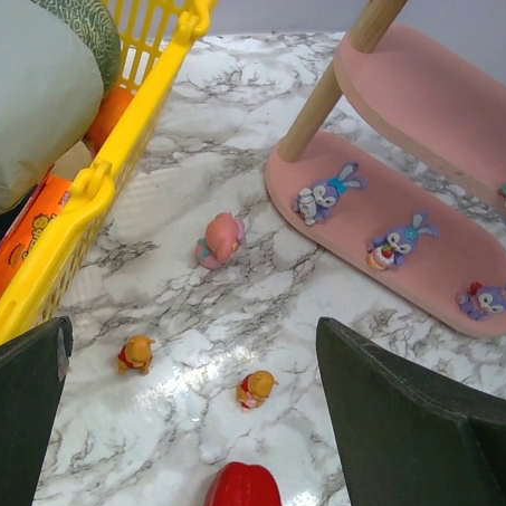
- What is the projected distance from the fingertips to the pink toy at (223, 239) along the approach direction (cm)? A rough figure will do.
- The pink toy at (223, 239) is 24 cm ahead.
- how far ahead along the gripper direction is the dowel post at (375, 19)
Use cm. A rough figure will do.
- Something like 36 cm.
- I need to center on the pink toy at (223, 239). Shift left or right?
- Right, that's it.
